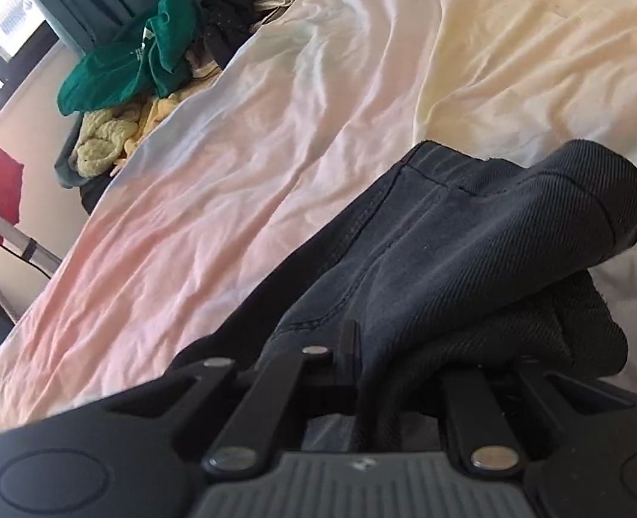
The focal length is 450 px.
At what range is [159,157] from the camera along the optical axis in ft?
1.80

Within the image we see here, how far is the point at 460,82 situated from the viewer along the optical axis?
14.29 inches

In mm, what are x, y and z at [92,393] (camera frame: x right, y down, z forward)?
(-243, 146, 421)

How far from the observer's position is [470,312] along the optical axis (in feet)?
0.32

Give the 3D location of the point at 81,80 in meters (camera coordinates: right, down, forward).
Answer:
(-0.777, -0.545, 1.212)

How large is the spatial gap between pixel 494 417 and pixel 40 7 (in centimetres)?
166.0

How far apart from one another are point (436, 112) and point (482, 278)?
294 mm

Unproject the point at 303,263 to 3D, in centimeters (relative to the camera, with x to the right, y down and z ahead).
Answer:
(-0.9, 0.3, 27.6)

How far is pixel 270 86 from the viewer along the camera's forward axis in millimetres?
505

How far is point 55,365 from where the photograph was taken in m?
0.48

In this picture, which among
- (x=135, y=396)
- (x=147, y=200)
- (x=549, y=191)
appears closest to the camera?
(x=135, y=396)

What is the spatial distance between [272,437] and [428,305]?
0.161 ft

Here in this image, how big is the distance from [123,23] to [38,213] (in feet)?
2.58

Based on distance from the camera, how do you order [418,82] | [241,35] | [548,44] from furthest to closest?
[241,35] → [418,82] → [548,44]

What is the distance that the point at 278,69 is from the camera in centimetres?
51.2

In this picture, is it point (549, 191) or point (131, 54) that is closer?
point (549, 191)

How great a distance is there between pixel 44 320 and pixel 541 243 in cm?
62.1

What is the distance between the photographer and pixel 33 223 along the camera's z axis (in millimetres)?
1515

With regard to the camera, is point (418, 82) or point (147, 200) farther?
point (147, 200)

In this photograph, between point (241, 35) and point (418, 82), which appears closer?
point (418, 82)

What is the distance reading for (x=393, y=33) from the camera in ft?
1.44

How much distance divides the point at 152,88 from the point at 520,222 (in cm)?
137.1

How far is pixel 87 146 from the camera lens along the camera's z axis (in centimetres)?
125.1
